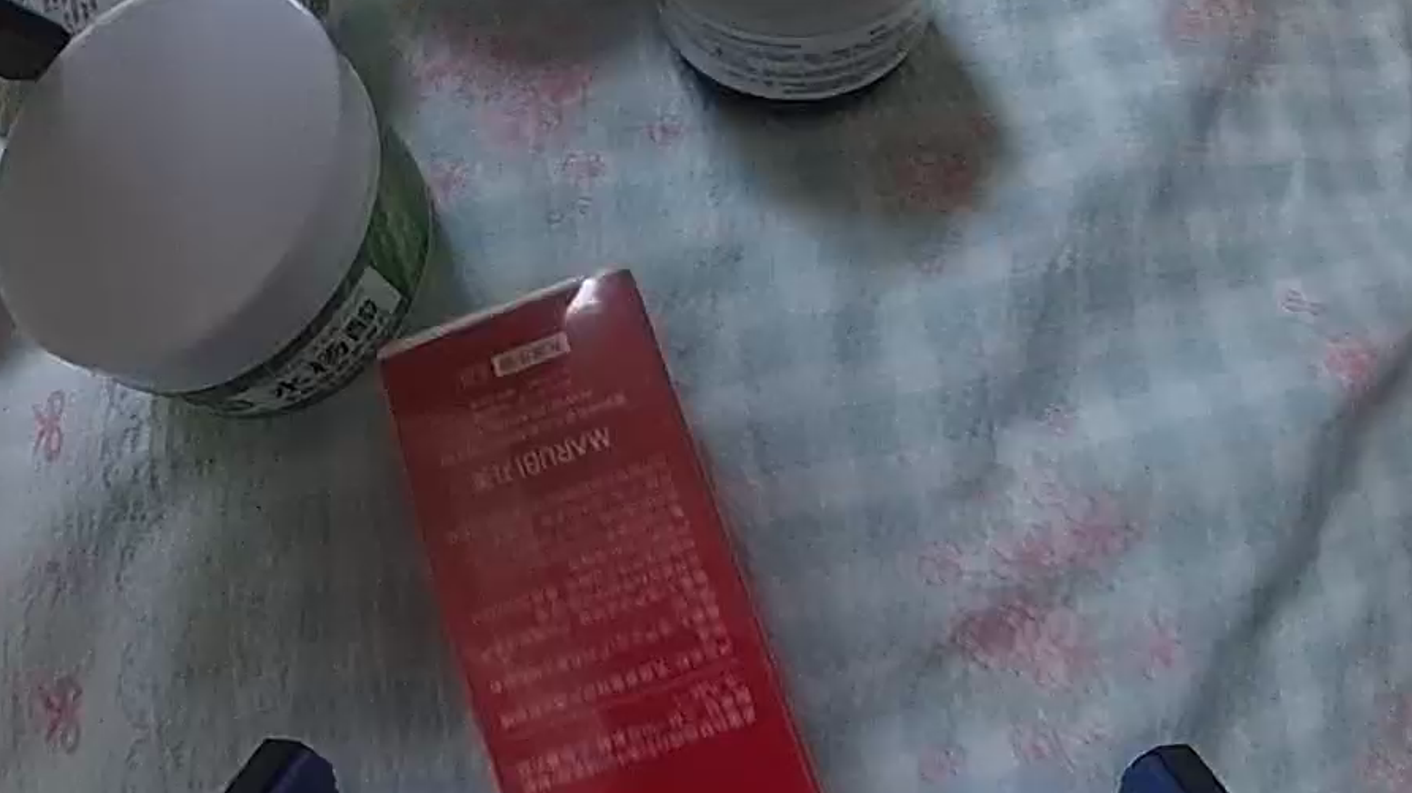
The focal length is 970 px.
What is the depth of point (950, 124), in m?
0.183
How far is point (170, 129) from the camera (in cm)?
12.6
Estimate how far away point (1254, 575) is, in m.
0.172
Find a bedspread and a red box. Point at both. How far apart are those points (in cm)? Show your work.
Bedspread: at (1127, 377), depth ≈ 17.7 cm
Red box: at (652, 770), depth ≈ 12.5 cm
Offset in the image plane ≈ 10.6 cm
Depth offset = 17.7 − 12.5 = 5.2 cm
Distance = √(offset in the image plane² + depth offset²) = √(10.6² + 5.2²) = 11.8 cm
